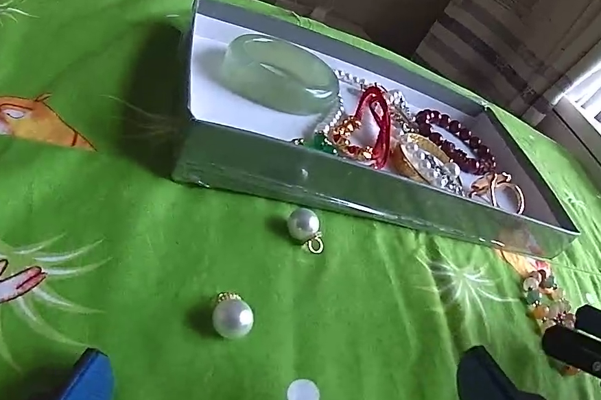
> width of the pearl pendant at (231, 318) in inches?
approx. 0.6 in
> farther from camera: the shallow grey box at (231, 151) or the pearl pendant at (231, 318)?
the shallow grey box
